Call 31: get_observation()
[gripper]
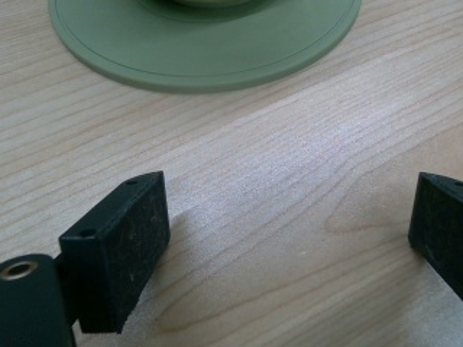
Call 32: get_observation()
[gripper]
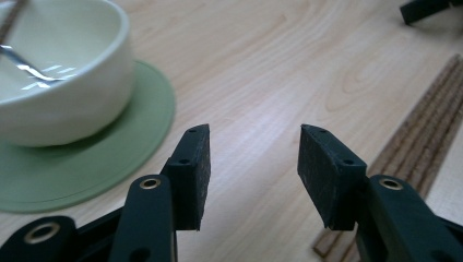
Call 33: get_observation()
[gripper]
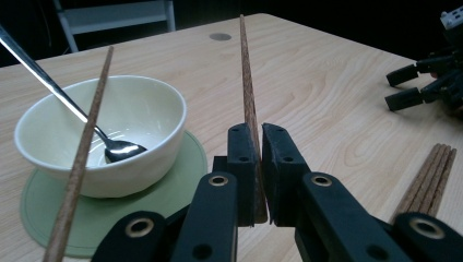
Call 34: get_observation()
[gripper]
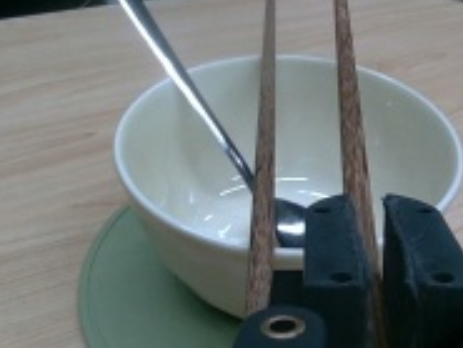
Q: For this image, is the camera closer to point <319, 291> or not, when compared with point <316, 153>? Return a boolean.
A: True
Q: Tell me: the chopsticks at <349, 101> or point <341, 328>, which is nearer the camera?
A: Point <341, 328>.
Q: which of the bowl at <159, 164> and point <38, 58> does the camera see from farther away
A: Point <38, 58>.
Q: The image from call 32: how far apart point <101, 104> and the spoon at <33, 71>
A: 7.3 cm.
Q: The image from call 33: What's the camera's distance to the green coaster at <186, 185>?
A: 21.8 cm.
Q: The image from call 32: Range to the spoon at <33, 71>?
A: 17.1 cm.
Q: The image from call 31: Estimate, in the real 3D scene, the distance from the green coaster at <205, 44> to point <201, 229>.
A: 8.4 cm.
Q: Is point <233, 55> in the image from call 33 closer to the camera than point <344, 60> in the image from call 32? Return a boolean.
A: False
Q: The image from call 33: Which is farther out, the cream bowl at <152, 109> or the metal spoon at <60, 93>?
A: The cream bowl.
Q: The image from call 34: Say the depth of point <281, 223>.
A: 20.8 cm.
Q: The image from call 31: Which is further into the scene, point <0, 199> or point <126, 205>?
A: Point <0, 199>.
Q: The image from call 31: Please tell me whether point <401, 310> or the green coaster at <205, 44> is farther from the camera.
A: The green coaster at <205, 44>.
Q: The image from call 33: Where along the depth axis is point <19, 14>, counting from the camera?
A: 117.2 cm.
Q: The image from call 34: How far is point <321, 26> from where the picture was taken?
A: 44.0 cm.
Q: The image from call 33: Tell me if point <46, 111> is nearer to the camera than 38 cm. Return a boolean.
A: True
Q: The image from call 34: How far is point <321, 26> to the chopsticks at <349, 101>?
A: 31.8 cm.
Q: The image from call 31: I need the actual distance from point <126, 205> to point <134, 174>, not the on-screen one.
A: 4.6 cm.
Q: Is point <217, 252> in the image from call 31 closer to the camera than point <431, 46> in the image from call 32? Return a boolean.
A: True
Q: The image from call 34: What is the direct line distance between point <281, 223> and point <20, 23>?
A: 31.5 cm.
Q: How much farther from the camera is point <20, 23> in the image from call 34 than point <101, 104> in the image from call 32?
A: 29.1 cm.
